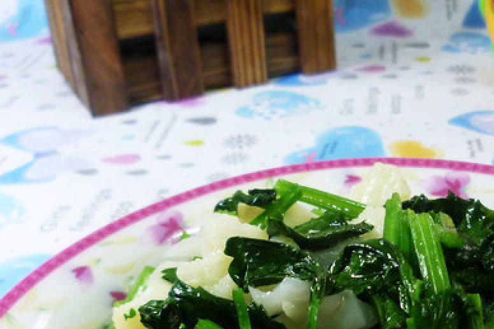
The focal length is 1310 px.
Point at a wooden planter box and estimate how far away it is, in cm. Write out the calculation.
Location: (188, 28)
Opposite edges: (54, 43), (331, 16)
Size in the image = sqrt((331 - 54)^2 + (43 - 16)^2) = 278 px
Real size: about 13.0 cm
Distance = focal length * real size / size in the image = 1310 * 13.0 / 278 = 61.3 cm
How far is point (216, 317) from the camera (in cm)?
35.6
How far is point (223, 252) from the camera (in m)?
0.37
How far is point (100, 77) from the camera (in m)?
0.60
